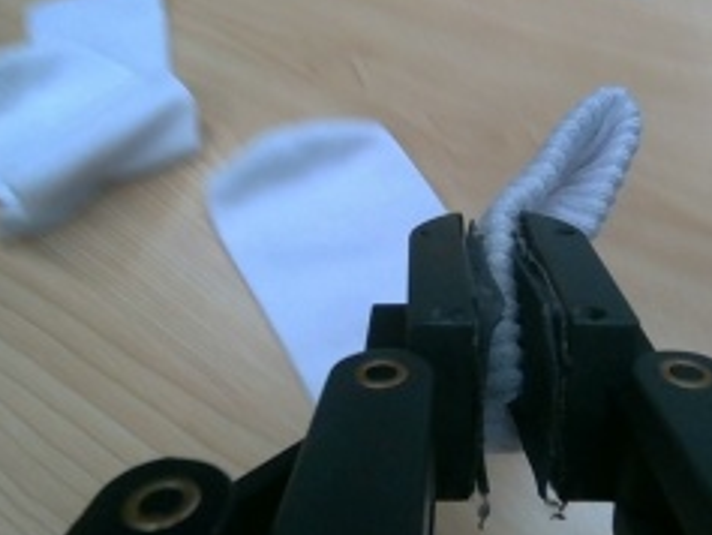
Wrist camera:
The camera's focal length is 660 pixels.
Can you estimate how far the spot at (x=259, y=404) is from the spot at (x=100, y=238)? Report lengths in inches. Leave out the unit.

4.2

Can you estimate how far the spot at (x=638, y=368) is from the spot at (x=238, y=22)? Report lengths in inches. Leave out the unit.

12.3

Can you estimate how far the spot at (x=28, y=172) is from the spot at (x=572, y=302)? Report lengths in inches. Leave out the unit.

10.7

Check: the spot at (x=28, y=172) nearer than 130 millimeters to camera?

nope

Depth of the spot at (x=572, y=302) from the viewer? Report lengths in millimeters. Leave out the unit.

75

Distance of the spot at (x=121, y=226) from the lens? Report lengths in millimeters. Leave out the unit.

291

